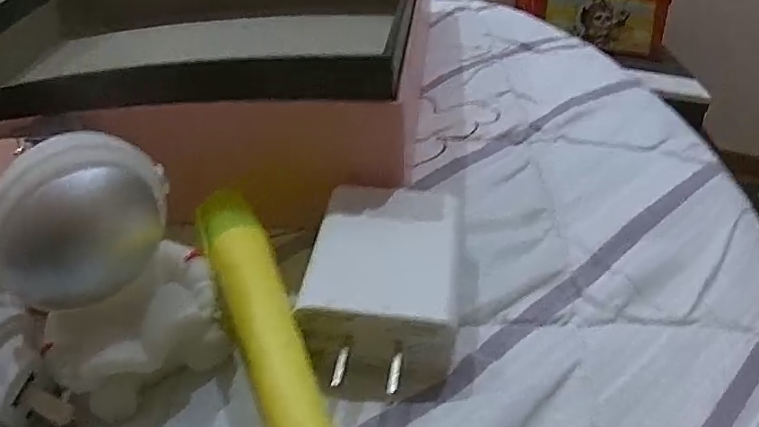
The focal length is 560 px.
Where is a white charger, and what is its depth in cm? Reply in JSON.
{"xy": [381, 278], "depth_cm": 13.4}
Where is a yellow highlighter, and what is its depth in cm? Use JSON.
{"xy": [231, 238], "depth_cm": 14.7}
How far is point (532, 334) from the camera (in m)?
0.138
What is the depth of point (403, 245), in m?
0.141
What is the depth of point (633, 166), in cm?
18.5
